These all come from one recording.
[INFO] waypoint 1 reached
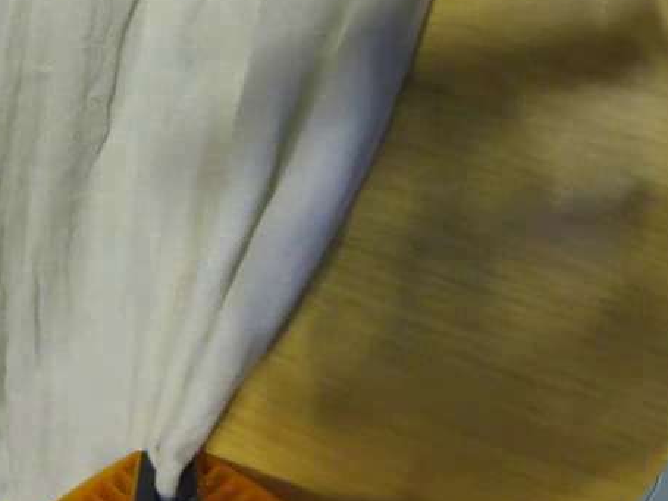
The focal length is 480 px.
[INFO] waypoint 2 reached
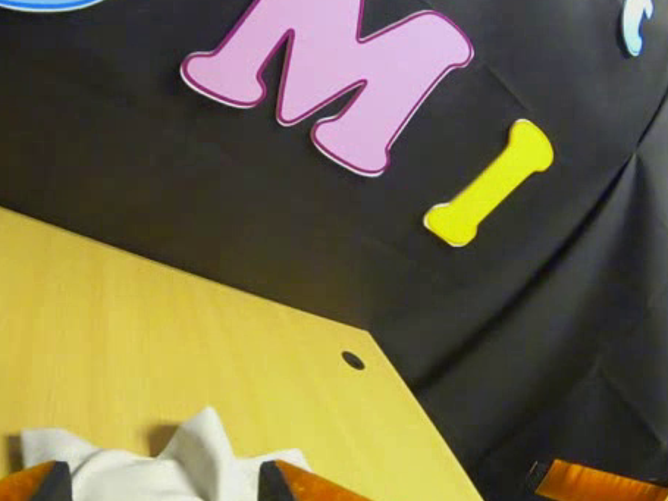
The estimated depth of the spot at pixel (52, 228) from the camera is 23.2 inches.
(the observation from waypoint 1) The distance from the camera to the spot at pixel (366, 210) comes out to 4.7 inches.
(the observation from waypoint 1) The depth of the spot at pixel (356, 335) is 4.8 inches.
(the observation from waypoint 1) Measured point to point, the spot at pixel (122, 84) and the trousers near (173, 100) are 1.2 inches apart.
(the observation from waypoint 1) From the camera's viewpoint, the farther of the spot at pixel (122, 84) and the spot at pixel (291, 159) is the spot at pixel (122, 84).
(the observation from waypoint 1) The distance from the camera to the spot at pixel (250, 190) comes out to 4.9 inches.
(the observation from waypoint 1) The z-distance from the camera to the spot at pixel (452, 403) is 4.4 inches.
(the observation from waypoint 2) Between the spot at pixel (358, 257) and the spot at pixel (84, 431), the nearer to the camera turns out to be the spot at pixel (84, 431).
